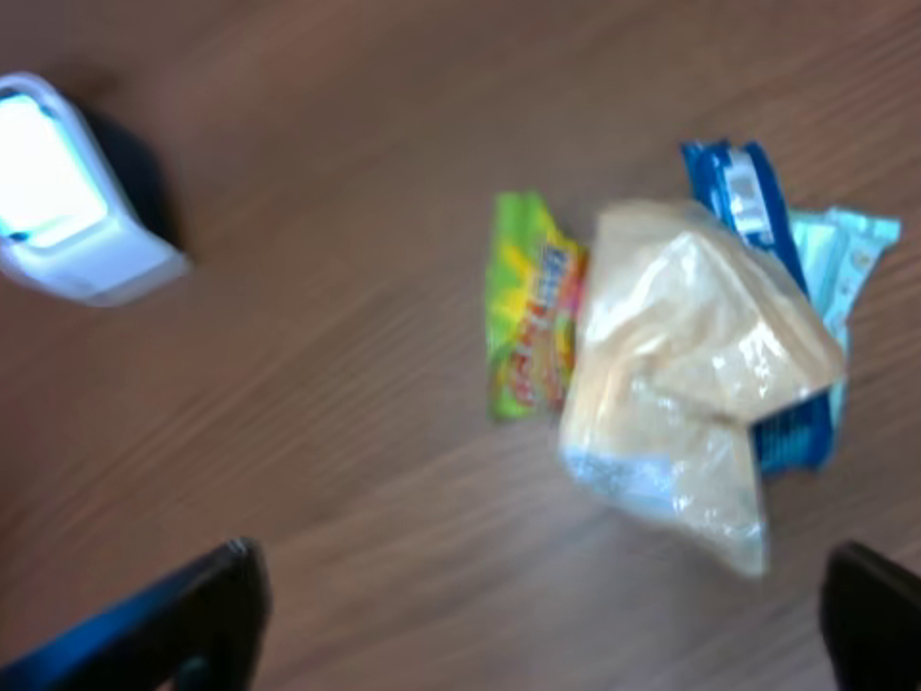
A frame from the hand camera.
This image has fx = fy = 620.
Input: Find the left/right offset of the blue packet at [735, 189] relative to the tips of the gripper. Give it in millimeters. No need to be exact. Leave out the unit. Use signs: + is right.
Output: 100
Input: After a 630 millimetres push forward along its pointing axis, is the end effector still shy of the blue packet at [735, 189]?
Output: No
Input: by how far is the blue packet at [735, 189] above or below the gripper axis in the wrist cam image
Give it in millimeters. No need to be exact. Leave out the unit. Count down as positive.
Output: -9
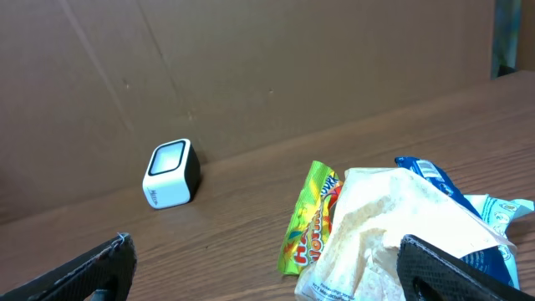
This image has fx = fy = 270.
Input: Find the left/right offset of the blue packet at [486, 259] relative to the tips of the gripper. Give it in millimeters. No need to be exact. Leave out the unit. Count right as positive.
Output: 154
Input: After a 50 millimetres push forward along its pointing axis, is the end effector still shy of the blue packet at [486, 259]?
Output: Yes
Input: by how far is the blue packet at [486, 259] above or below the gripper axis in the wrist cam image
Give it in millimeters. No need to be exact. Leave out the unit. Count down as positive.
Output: 77
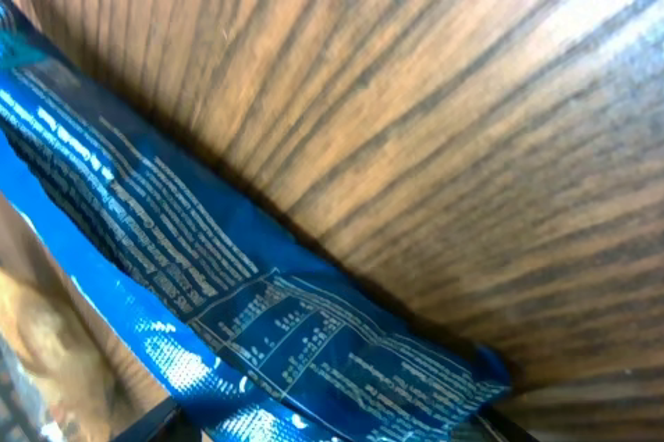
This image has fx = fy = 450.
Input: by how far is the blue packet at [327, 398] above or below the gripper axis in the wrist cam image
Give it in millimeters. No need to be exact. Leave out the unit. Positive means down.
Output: -12
